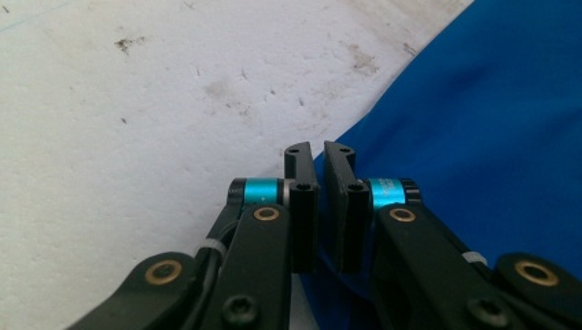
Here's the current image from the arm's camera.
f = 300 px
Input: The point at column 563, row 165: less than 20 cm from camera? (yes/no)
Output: Yes
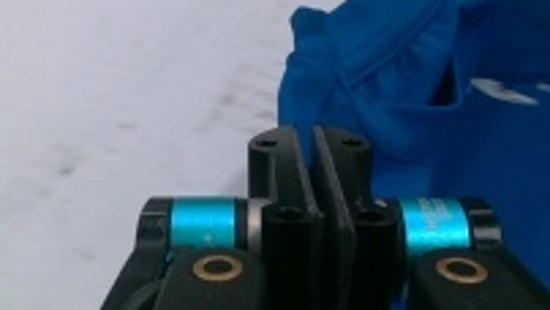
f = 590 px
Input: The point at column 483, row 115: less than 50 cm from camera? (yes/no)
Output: Yes
